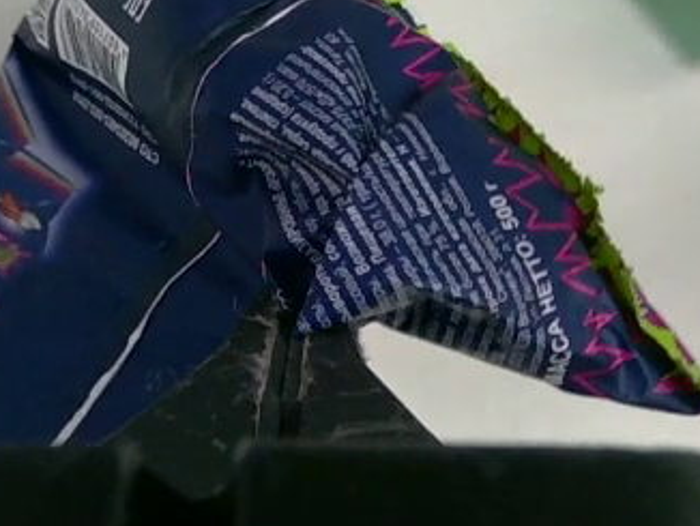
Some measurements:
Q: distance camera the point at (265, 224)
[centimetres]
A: 13.8 centimetres
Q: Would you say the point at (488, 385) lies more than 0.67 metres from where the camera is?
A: no
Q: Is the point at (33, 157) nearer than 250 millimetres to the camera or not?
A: yes
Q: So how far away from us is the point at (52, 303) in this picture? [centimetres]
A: 18.5 centimetres
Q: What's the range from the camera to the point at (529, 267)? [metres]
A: 0.129 metres
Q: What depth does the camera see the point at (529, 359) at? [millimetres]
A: 129 millimetres
